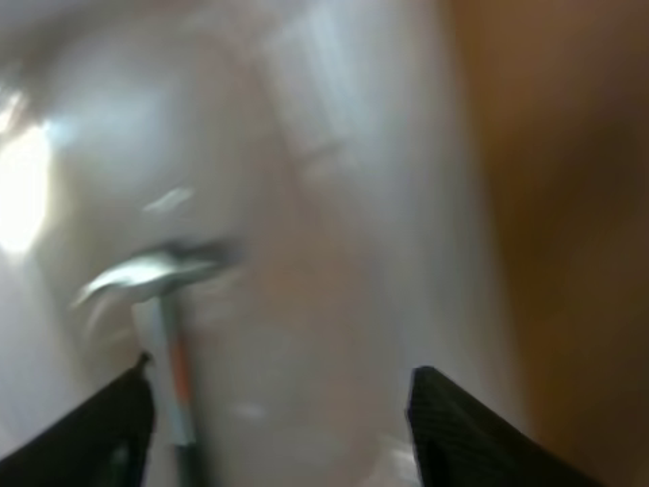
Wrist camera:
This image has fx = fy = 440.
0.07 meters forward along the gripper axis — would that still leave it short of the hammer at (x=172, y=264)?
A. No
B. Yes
B
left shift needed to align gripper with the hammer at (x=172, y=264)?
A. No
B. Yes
B
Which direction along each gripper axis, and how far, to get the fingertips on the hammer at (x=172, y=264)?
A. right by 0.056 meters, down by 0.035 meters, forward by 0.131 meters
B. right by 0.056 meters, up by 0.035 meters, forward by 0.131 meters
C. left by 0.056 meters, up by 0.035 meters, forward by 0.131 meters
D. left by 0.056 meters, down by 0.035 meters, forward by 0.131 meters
D
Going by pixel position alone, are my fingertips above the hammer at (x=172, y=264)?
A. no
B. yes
A
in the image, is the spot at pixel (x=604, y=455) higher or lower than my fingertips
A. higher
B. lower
B
